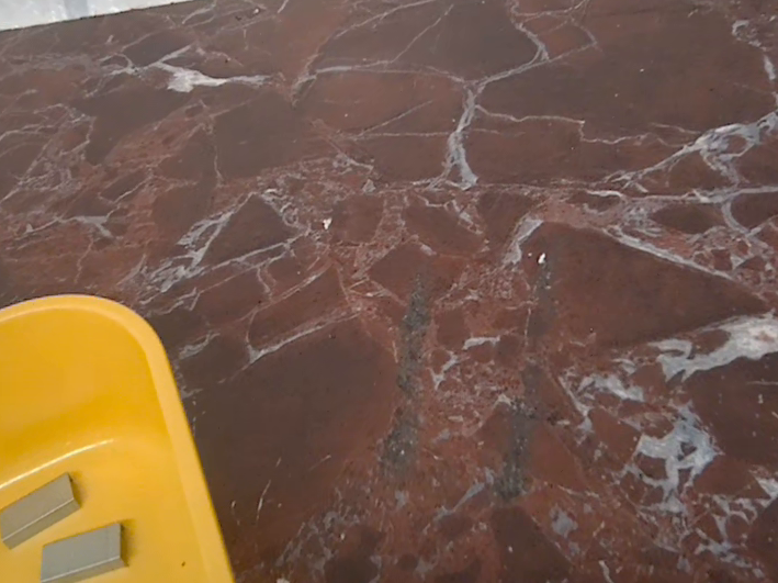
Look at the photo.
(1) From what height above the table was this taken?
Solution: 0.238 m
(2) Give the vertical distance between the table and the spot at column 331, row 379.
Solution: 0.000 m
